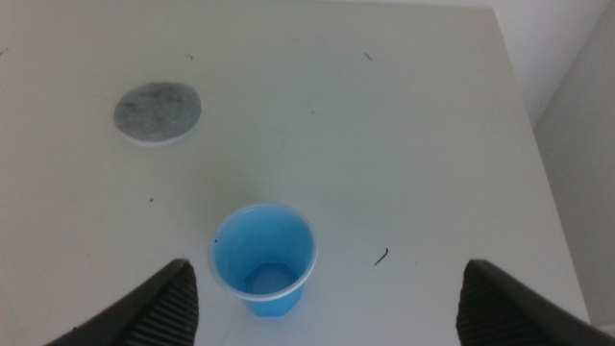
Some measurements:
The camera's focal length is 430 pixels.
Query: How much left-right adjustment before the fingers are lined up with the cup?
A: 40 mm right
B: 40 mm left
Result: B
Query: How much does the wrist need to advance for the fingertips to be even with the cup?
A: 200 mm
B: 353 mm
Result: A
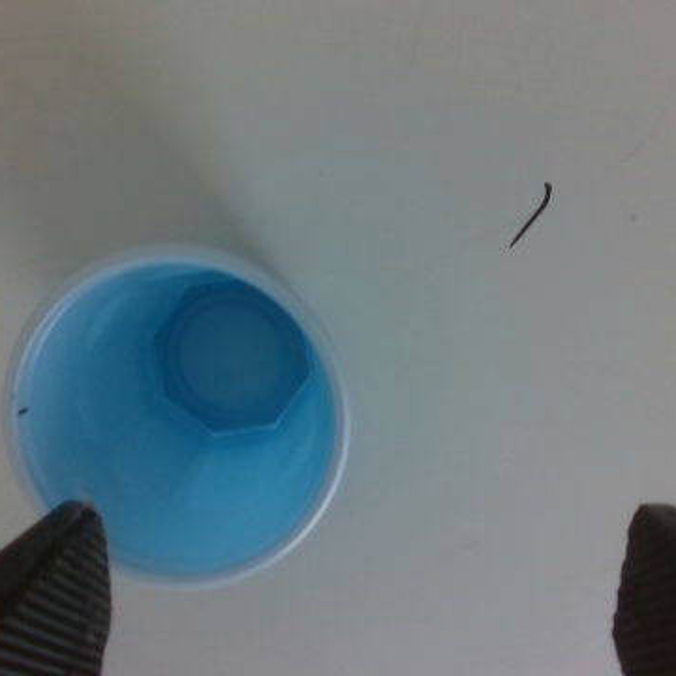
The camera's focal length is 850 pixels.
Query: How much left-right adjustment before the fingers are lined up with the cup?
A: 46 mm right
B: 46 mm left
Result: B
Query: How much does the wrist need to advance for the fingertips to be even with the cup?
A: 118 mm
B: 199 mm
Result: A
